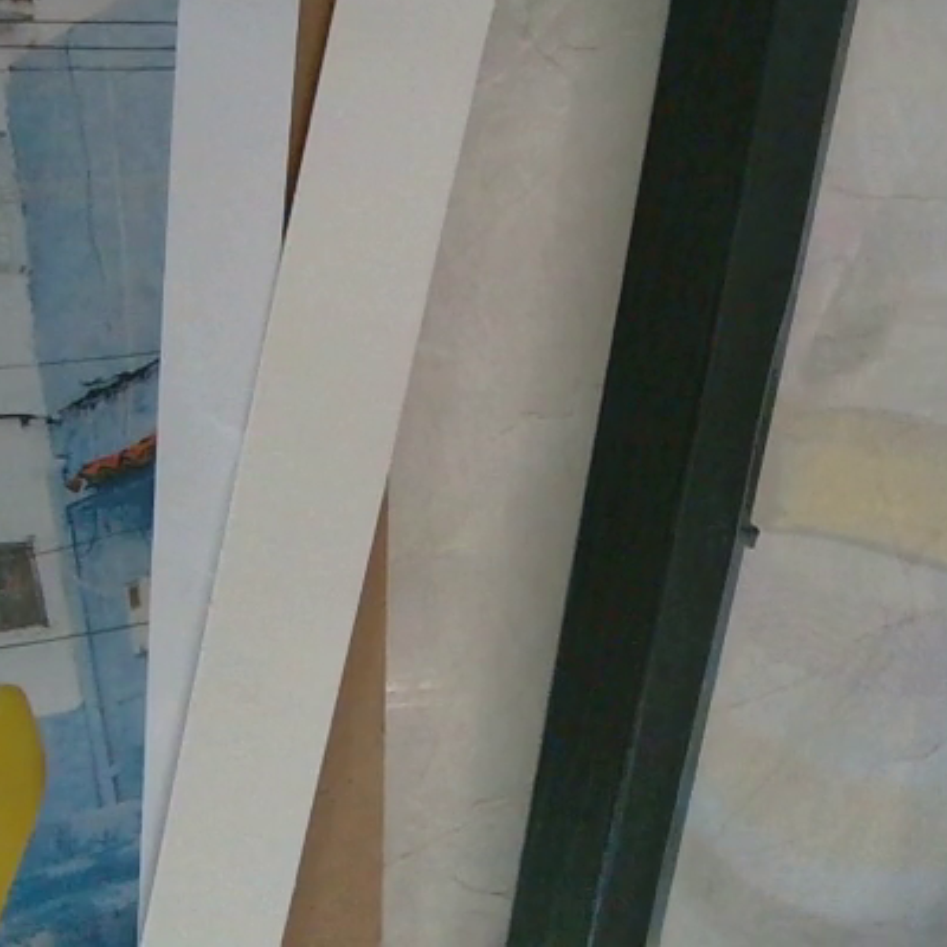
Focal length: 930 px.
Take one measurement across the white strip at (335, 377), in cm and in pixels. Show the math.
Real size ≈ 2.3 cm
Edges: (261, 362), (402, 392)
Size in pixels = √((402 − 261)² + (392 − 362)²) = 144 px
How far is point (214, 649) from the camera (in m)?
0.14
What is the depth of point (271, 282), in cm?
13.6
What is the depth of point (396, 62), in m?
0.14
